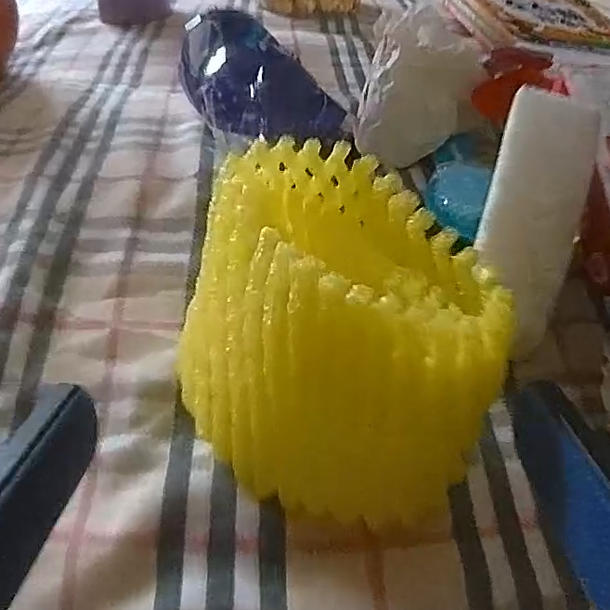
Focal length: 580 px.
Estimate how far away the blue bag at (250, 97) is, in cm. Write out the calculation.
Real span ≈ 4.7 cm
Opposite edges: (213, 134), (294, 56)
Span in the image = √((294 - 213)² + (134 - 56)²) = 112 px
Distance from the camera = focal length · real span / span in the image = 580 · 4.7 / 112 = 24.3 cm
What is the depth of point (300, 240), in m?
0.122
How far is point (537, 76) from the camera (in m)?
0.269
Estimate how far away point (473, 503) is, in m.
0.144
